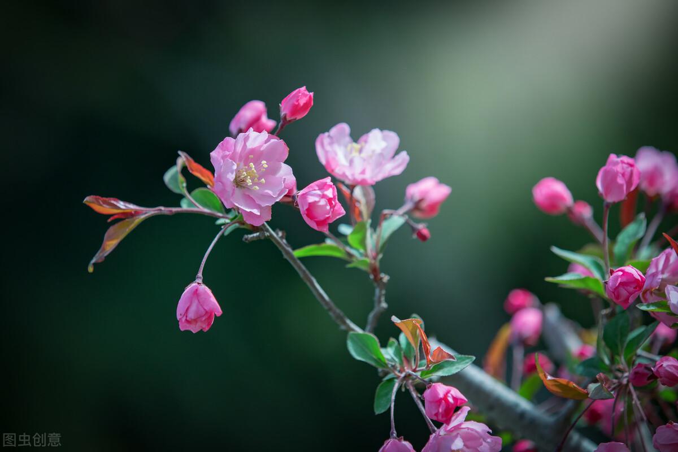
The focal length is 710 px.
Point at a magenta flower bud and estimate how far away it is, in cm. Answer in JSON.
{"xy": [320, 204], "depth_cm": 27.2}
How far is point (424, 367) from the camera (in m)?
0.302
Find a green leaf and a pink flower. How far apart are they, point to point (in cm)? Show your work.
Green leaf: at (579, 282), depth ~ 33.1 cm
Pink flower: at (251, 174), depth ~ 28.8 cm
Gap in the image plane ~ 15.6 cm
Depth gap = 33.1 - 28.8 = 4.3 cm
Distance = sqrt(gap in the image plane**2 + depth gap**2) = sqrt(15.6**2 + 4.3**2) = 16.2 cm
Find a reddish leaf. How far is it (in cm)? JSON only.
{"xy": [116, 237], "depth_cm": 28.5}
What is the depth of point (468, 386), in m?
0.376
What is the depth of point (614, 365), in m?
0.329
